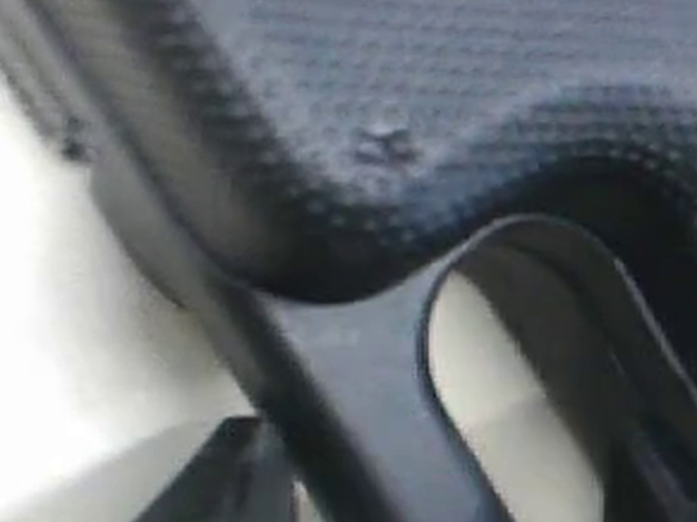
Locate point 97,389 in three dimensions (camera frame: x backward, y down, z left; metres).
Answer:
(-0.143, 0.015, 0.029)

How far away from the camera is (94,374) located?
0.143m

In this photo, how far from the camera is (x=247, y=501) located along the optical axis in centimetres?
9.8

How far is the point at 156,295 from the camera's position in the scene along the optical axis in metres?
0.146

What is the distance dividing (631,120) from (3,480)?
0.264ft

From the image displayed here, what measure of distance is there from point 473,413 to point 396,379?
0.049m

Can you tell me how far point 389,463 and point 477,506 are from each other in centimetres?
1.0

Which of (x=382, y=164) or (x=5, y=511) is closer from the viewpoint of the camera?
(x=382, y=164)

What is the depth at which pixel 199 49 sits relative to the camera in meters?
0.096

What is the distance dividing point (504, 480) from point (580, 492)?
0.012m

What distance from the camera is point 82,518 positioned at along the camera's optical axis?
5.51 inches

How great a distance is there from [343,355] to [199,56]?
0.095 feet

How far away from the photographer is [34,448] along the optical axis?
139 mm

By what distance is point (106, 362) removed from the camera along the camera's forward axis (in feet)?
0.470

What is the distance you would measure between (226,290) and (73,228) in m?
0.045

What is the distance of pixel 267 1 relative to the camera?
0.098 meters

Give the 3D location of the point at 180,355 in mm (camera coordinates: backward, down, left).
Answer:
(-146, 11, 20)

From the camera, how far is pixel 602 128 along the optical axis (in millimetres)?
108

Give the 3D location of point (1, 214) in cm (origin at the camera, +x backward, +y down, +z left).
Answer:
(-14.1, -0.5, 4.0)
